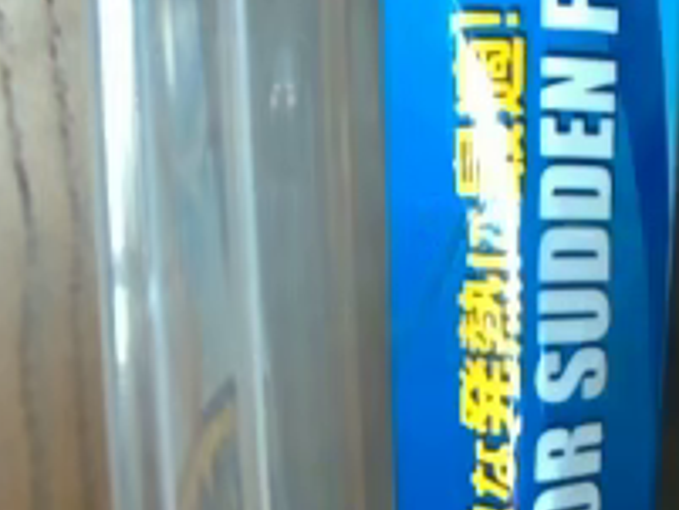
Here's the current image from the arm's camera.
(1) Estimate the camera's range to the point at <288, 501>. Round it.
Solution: It's 8 inches away.
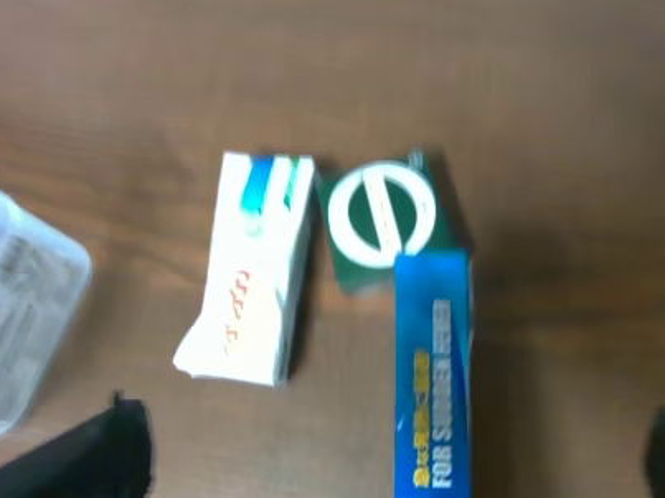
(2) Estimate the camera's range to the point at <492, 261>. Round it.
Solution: It's 11 inches away.
